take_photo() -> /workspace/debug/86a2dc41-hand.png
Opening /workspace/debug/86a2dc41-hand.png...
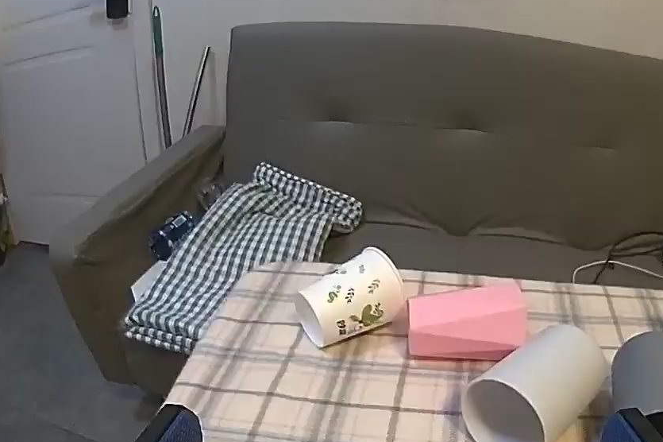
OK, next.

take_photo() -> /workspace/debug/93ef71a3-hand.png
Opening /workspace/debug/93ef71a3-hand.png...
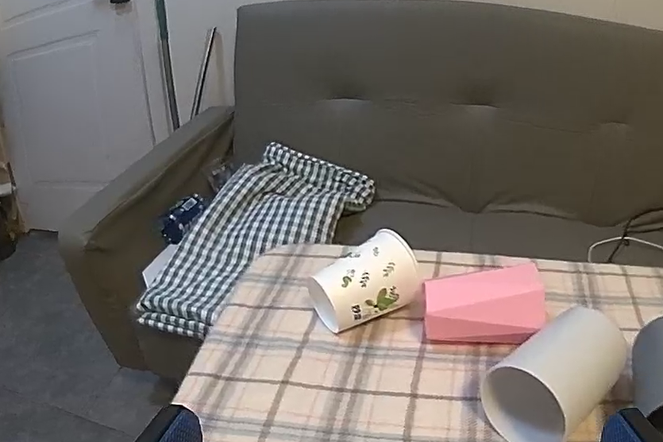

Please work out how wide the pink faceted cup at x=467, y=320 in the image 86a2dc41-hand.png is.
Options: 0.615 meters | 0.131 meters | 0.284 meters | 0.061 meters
0.061 meters
